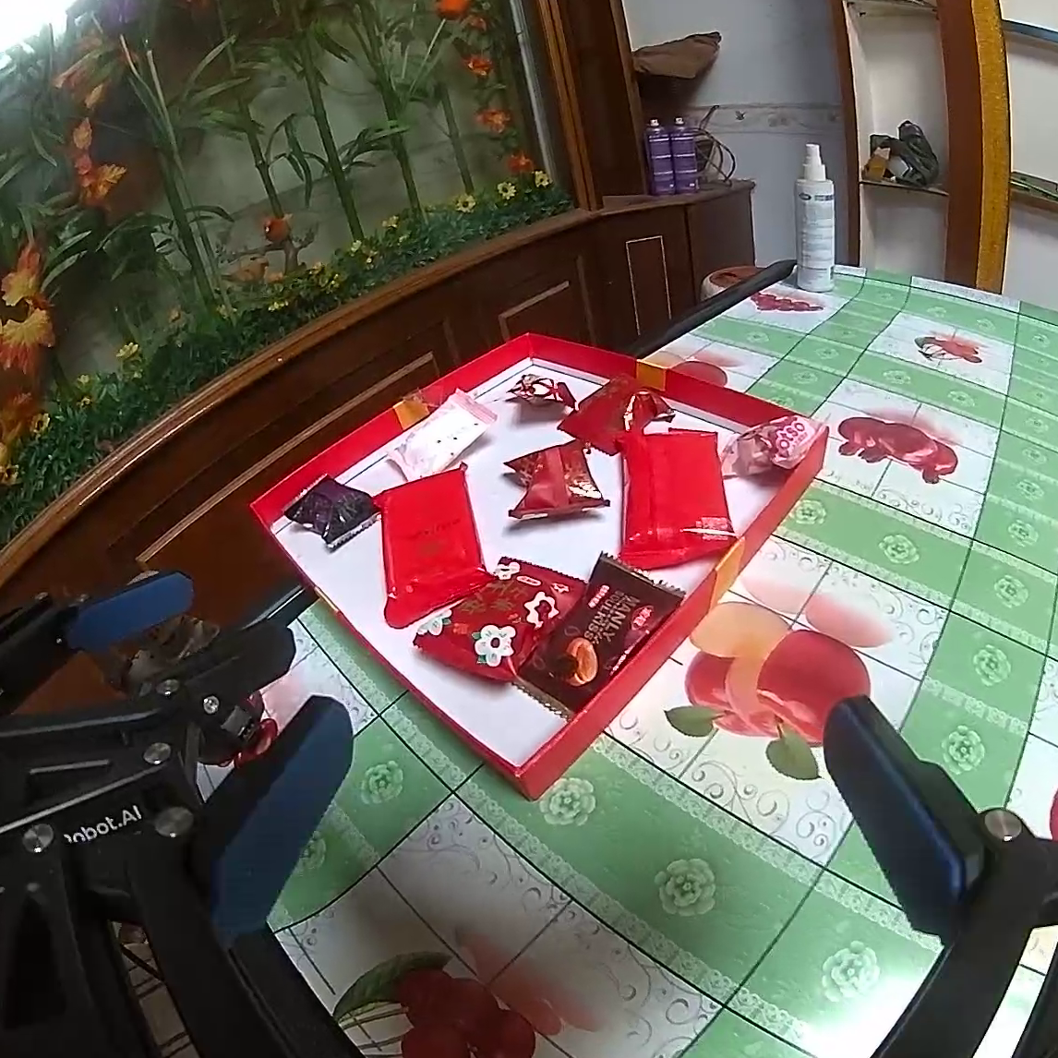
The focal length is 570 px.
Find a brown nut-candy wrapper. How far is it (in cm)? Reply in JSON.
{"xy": [600, 644], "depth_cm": 24.2}
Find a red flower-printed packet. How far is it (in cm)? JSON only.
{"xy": [503, 626], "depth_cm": 24.3}
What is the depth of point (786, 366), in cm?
44.0
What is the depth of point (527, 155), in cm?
111.8
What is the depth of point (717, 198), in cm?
136.2
